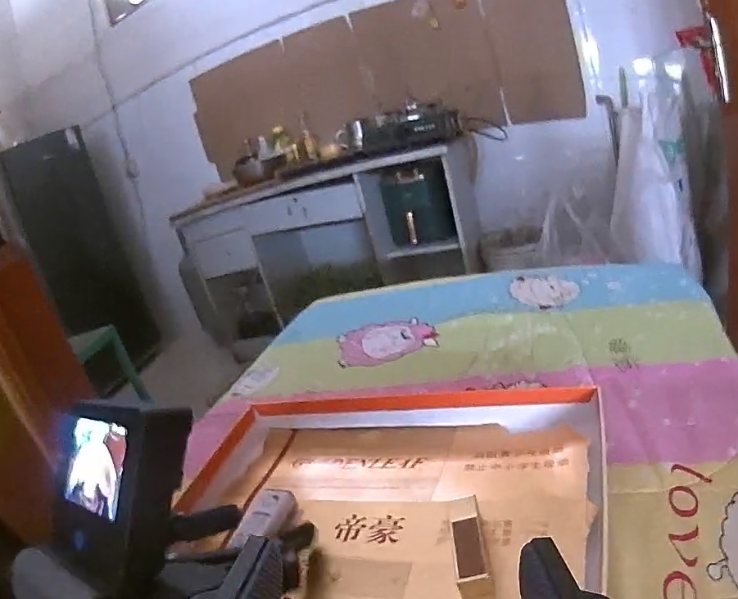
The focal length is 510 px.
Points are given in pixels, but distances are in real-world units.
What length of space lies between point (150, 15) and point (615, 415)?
287.2 cm

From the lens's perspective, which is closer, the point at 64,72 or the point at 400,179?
the point at 400,179

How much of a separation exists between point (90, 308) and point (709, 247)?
282.5cm

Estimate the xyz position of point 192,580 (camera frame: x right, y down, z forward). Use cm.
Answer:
(-8.1, 11.9, 18.8)

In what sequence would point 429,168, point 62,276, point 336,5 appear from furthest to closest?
point 62,276, point 336,5, point 429,168

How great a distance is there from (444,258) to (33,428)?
1.659 metres

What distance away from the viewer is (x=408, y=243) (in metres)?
1.905

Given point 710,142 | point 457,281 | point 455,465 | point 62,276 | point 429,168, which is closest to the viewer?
point 455,465

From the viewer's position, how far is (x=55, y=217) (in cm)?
231.4

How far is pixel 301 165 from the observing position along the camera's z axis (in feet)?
5.977

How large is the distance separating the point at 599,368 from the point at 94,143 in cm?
311.6

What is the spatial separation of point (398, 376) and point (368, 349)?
0.081m

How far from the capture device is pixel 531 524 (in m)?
0.263

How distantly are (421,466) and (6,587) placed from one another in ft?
1.165

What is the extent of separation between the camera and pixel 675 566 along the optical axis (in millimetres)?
207

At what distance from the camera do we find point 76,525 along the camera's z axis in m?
0.192

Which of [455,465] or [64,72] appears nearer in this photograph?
[455,465]

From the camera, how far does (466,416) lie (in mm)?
369

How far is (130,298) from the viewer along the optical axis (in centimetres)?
275.5

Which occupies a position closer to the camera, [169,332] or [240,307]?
[240,307]

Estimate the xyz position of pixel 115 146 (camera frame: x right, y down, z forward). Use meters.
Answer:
(-1.475, -0.974, 2.627)

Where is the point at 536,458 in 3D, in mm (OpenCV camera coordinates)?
(113, 105, 316)

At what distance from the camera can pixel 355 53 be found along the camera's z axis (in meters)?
2.065
